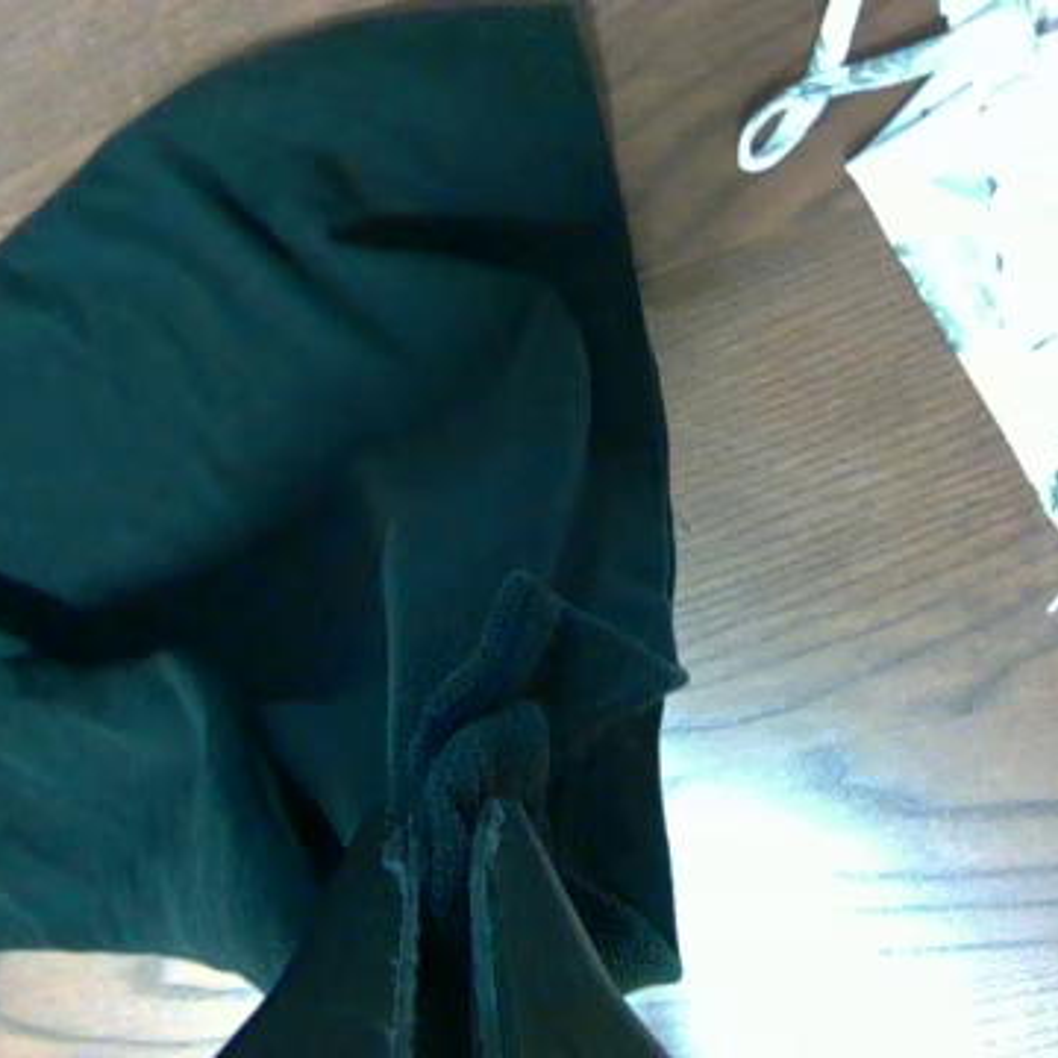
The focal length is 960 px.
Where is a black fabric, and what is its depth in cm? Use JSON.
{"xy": [177, 589], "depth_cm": 39.3}
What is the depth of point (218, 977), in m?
0.42
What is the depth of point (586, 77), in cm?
33.0
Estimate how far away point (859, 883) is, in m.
0.35
